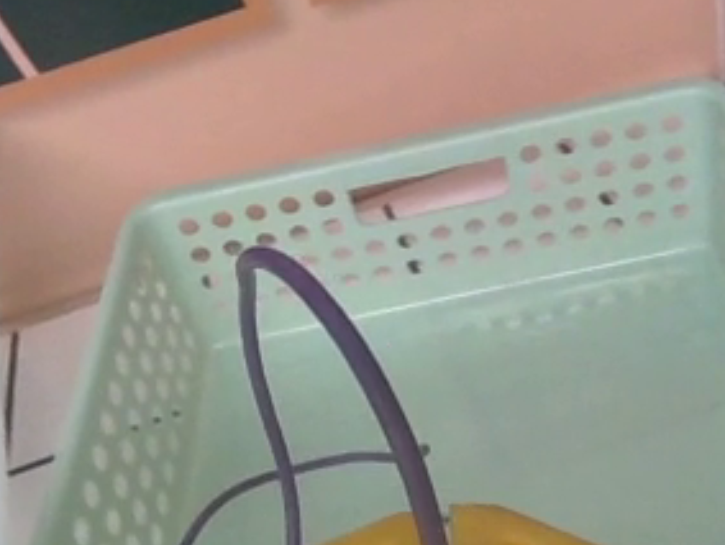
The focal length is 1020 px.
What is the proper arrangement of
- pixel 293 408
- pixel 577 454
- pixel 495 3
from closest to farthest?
pixel 577 454 → pixel 293 408 → pixel 495 3

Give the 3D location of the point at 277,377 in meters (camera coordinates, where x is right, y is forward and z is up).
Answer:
(-0.036, 0.449, -0.045)

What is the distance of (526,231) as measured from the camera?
1.436ft

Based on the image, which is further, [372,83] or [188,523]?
[372,83]

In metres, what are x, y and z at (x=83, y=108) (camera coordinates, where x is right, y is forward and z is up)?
(-0.138, 0.506, 0.082)

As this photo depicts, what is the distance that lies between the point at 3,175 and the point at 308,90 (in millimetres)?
159

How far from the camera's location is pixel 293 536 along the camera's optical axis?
0.376 m

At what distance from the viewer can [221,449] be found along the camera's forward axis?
0.426 m

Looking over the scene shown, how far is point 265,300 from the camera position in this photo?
18.08 inches

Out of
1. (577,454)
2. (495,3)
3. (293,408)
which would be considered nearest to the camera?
(577,454)

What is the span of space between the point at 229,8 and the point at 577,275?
8.36 inches

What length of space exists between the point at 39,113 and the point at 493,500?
0.292m

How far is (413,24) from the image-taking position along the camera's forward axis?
51.8cm

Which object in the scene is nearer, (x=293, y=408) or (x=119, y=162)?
(x=293, y=408)

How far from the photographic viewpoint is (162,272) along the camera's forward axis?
0.439 meters

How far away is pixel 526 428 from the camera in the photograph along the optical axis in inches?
15.45

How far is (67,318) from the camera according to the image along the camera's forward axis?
526mm

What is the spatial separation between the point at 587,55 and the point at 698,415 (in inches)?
9.76

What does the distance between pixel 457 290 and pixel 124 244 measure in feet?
0.477

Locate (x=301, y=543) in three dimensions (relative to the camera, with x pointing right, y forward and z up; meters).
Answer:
(-0.022, 0.379, -0.098)

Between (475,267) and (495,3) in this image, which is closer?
(475,267)

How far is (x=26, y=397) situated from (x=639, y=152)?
0.299 m

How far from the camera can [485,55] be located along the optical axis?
21.14 inches
